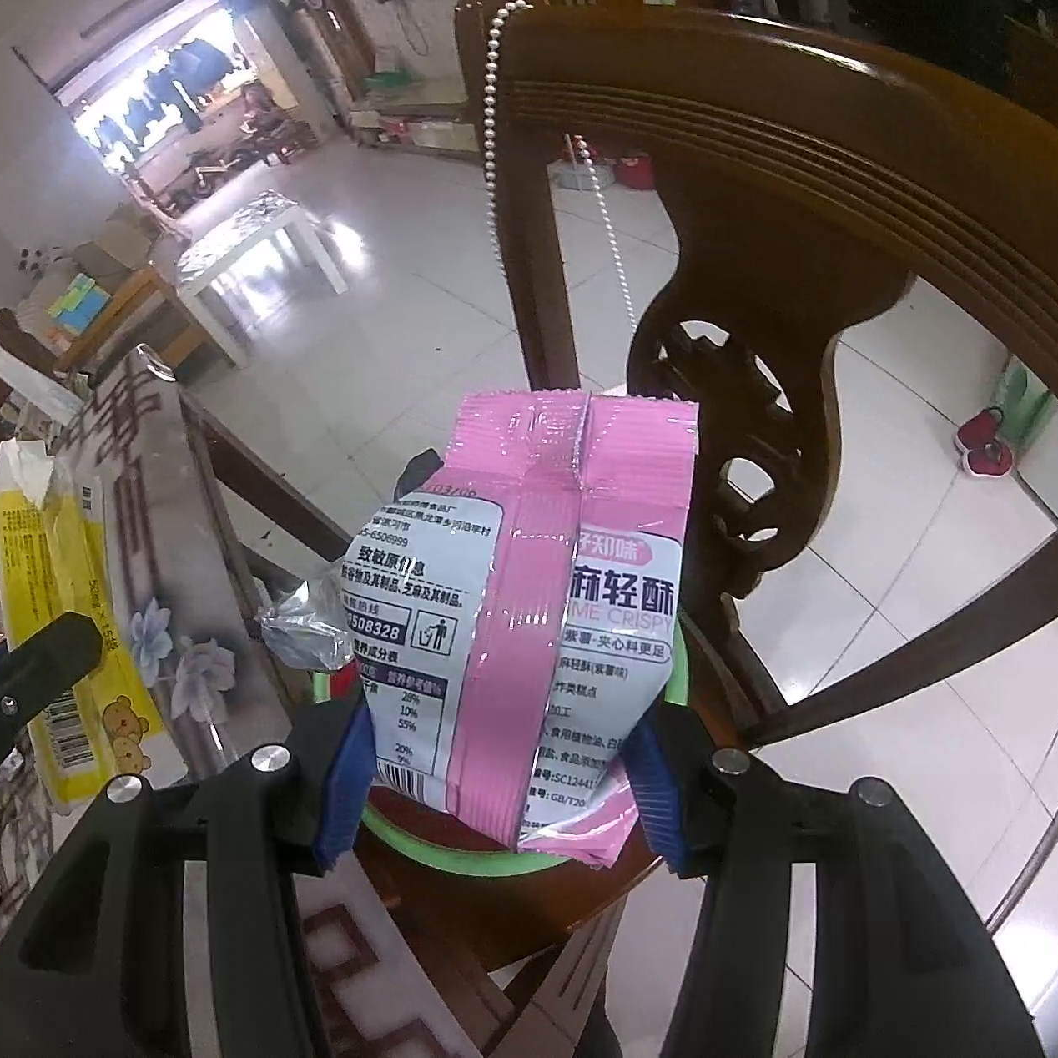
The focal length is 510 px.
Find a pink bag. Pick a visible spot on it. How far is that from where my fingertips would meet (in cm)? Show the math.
Where the fingertips would meet: at (501, 675), depth ~ 12.9 cm
Pink bag: at (503, 694), depth ~ 9.7 cm
Forward = object depth - fingertip depth = 9.7 - 12.9 = -3.2 cm
Right of the fingertips ~ 0.0 cm
Down from the fingertips ~ -0.5 cm
Total distance = sqrt(forward**2 + right**2 + down**2) = sqrt((-3.2)**2 + 0.0**2 + (-0.5)**2) = 3.2 cm
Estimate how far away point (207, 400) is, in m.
1.739
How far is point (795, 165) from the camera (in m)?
0.132
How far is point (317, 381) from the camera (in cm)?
155.0
